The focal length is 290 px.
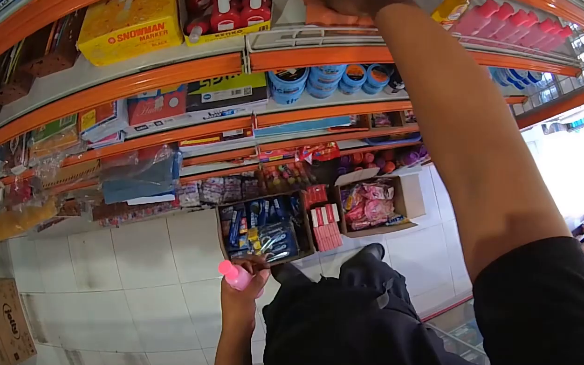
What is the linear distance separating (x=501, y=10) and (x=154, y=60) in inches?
21.40

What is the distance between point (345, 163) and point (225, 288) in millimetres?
995

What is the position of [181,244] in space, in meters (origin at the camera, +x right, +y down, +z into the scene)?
(-0.706, 0.388, 1.687)

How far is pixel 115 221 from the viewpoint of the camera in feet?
4.449

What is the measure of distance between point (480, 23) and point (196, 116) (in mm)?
557

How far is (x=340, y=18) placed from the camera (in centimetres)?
36.5

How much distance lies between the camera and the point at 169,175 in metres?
0.752

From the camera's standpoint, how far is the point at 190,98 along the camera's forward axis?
540 millimetres

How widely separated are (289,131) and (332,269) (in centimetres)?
96.4

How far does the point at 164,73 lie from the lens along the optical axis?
424mm

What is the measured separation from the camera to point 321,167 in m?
1.424

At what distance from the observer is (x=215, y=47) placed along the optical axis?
0.359m

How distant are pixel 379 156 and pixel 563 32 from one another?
1.069 m

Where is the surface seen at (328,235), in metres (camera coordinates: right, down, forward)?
(0.155, 0.235, 1.244)

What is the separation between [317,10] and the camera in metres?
0.353

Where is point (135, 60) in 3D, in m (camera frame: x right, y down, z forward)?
(-0.243, -0.172, 0.356)

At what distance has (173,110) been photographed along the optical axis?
22.29 inches
